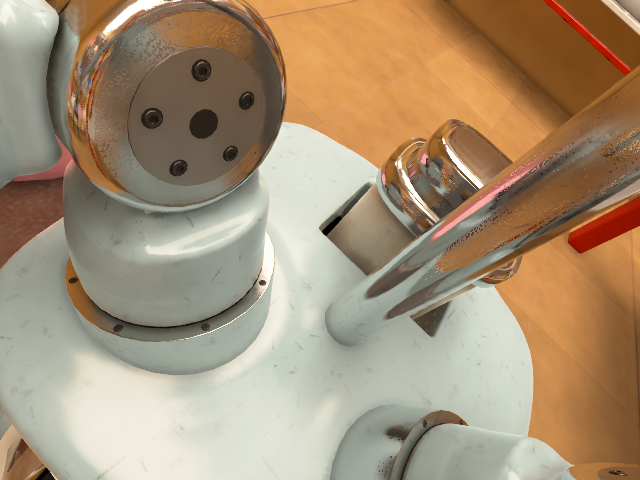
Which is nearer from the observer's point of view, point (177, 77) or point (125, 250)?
point (177, 77)

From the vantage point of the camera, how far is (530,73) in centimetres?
224.7

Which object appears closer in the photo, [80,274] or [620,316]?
[80,274]

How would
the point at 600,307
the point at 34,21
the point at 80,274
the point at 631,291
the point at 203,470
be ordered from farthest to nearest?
1. the point at 631,291
2. the point at 600,307
3. the point at 203,470
4. the point at 80,274
5. the point at 34,21

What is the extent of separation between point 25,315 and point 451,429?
33.4 centimetres

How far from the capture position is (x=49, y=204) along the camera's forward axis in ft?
2.00

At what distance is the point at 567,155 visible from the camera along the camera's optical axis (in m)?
0.18

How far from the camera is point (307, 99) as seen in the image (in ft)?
3.65

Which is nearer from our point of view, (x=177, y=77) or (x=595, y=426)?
(x=177, y=77)

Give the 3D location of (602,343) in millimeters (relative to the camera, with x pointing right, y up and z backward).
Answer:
(901, -330, -1169)

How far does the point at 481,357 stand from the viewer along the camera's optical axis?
443mm

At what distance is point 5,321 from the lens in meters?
0.26

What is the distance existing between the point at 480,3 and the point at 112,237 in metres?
2.67

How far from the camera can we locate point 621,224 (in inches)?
49.97

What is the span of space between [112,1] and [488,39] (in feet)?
8.78

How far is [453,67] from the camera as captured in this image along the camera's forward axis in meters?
1.79

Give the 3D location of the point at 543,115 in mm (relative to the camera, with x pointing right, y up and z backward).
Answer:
(1242, 692, -2037)

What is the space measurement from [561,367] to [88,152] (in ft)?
4.01

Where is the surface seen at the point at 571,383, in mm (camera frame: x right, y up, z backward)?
(689, -393, -1004)

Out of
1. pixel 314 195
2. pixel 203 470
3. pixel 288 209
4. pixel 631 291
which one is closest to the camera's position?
pixel 203 470

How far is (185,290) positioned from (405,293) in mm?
157

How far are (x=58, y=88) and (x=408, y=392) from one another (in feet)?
1.20

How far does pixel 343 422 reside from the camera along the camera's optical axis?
326mm
